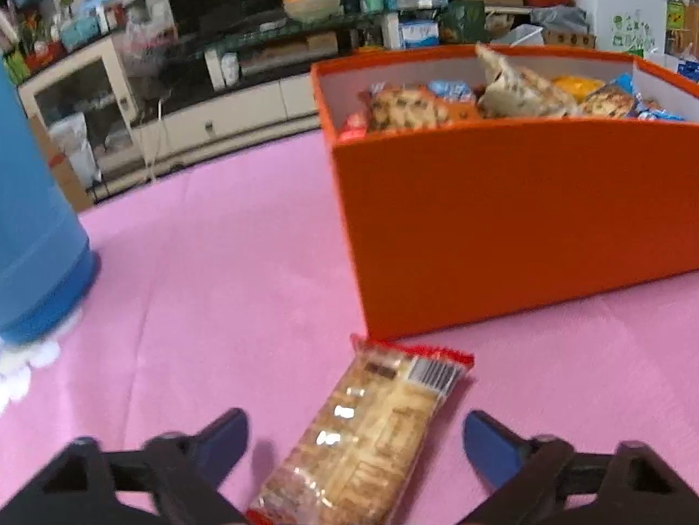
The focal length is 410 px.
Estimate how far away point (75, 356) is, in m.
0.23
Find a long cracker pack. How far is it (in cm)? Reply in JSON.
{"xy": [371, 444], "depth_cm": 14.0}
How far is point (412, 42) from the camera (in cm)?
125.1
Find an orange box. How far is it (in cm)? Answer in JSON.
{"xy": [535, 216], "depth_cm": 15.6}
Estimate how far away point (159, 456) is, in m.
0.08
